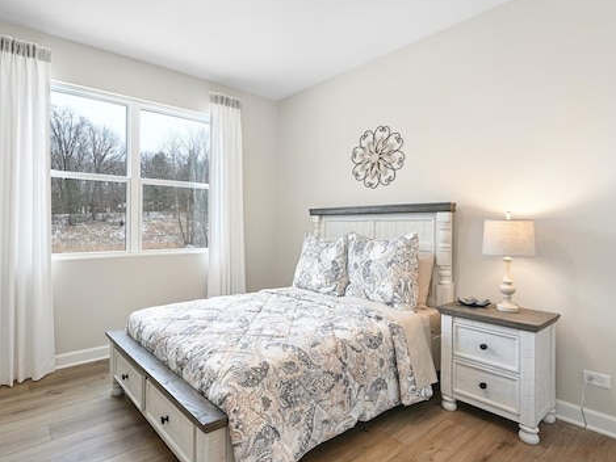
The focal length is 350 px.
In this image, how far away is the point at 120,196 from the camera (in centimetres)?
326

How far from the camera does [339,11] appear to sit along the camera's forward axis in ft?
9.03

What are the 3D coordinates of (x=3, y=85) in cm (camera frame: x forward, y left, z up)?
(250, 230, 109)

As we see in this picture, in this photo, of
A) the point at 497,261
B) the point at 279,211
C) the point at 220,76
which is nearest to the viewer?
the point at 497,261

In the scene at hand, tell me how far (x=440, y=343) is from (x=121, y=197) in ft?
9.98

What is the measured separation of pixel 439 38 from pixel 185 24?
80.7 inches

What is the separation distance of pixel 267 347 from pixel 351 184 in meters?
2.33

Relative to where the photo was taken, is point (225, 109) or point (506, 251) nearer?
point (506, 251)

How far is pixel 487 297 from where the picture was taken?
9.07ft

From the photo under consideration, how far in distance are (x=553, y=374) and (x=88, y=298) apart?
360 centimetres

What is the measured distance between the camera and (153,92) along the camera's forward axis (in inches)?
136

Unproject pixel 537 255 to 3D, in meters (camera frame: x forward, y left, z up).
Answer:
(2.56, -1.53, -0.17)

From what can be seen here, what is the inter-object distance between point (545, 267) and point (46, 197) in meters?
3.72

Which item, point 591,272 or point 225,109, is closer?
point 591,272

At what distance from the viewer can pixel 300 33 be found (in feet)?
9.97

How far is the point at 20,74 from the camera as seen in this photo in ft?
8.48

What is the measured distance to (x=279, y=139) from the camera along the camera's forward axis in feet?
14.9

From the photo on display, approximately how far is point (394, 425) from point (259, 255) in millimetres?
2584

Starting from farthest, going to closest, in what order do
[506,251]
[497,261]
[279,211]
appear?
1. [279,211]
2. [497,261]
3. [506,251]

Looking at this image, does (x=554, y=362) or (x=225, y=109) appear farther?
(x=225, y=109)

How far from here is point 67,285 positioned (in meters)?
2.87

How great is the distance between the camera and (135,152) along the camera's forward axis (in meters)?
3.34

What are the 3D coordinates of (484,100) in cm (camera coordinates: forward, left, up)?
(285, -129, 96)
